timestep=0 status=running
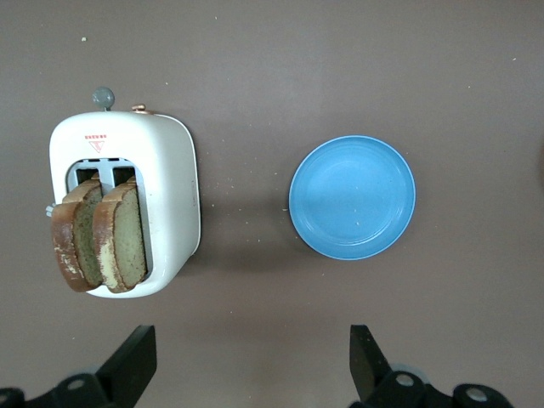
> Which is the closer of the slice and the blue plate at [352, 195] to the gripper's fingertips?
the slice
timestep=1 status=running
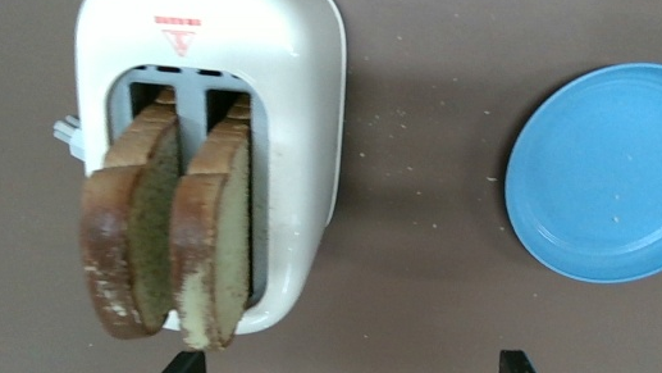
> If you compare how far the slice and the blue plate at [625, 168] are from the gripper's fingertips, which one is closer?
the slice
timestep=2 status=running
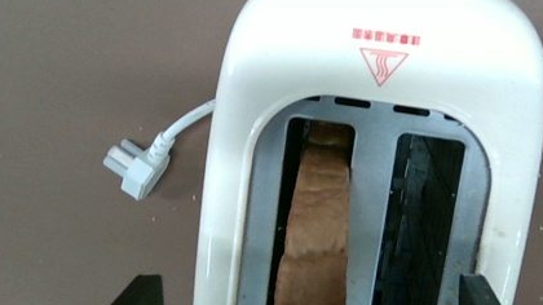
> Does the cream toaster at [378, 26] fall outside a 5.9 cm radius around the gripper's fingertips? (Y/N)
Y
